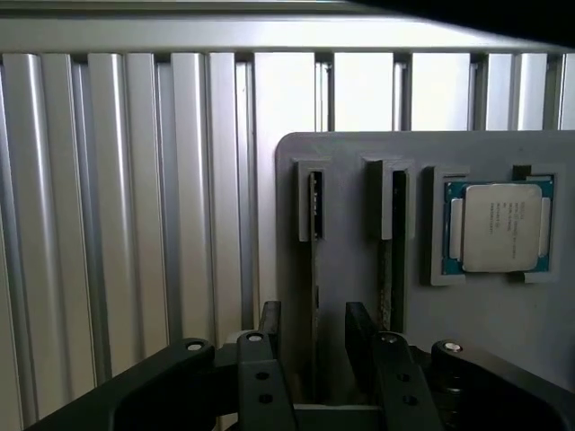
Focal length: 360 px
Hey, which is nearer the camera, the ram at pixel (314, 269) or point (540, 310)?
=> ram at pixel (314, 269)
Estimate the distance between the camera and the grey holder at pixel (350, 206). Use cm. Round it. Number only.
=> 18
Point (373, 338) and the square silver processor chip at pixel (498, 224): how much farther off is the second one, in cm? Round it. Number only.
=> 6
